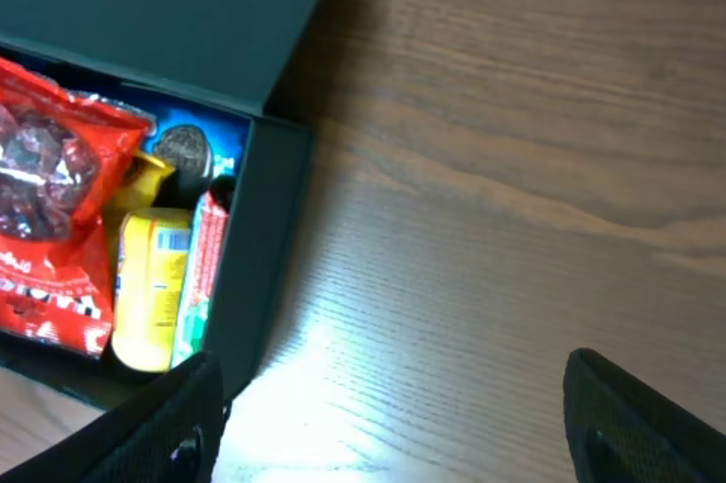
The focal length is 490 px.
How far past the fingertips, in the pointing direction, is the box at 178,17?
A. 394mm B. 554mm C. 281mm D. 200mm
D
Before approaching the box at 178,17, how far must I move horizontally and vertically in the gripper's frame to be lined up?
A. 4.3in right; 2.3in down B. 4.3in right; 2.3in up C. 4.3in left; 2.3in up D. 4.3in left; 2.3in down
C
